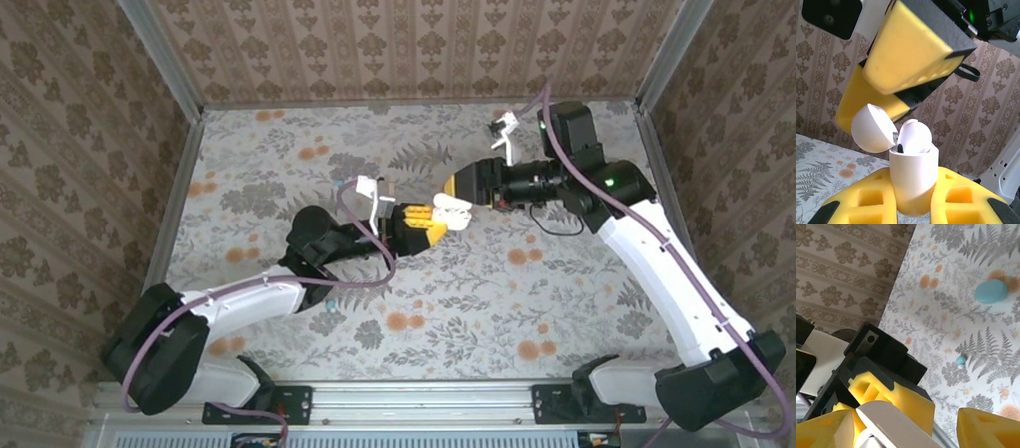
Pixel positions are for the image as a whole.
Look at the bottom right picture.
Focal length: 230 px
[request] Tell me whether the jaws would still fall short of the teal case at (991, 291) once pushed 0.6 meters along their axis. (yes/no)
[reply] No.
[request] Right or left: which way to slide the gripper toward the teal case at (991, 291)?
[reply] Right, that's it.
